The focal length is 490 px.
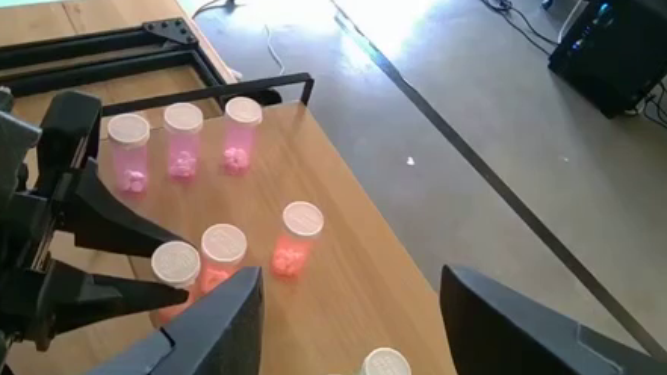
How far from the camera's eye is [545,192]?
2.03 meters

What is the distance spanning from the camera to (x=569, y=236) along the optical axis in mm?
1911

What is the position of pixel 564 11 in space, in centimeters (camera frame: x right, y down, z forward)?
(137.7, -105.0, 299.9)

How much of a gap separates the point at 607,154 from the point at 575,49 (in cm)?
57.8

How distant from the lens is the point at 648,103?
2.64 metres

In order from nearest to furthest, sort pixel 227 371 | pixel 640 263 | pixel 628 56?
pixel 227 371, pixel 640 263, pixel 628 56

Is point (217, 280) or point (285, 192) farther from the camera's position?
point (285, 192)

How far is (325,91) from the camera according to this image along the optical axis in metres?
2.04

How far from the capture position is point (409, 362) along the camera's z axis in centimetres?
33.3

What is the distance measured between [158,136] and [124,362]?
13.88 inches

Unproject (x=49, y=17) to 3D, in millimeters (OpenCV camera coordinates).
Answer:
(-387, -231, 652)

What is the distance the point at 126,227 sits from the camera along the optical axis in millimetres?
262

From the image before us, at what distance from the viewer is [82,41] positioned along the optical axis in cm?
62.1

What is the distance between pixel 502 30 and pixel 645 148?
3.094 feet

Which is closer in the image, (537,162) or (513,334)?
(513,334)

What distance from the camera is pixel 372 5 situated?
2.55 meters

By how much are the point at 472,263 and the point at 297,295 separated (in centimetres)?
145.1

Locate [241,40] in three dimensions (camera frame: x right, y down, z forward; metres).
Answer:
(-0.395, -0.627, 2.091)

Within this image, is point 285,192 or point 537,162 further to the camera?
point 537,162

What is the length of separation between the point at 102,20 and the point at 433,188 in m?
1.40

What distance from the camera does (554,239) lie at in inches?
73.73

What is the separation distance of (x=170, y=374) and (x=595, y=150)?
257.2 cm

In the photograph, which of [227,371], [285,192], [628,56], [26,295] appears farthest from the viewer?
[628,56]
